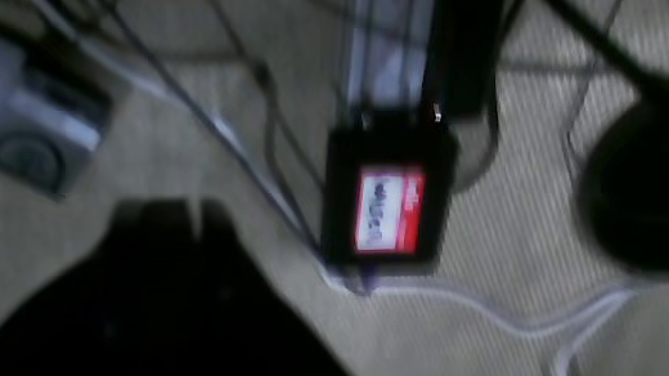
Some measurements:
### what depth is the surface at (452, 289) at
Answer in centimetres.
83.2 centimetres.

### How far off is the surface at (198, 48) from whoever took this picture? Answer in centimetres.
62.3 centimetres.

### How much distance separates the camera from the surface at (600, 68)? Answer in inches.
28.5 inches.

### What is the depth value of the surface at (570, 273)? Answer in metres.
0.846 metres.

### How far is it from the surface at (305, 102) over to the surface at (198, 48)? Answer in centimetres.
11.0 centimetres.

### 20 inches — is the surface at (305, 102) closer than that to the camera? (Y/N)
N.

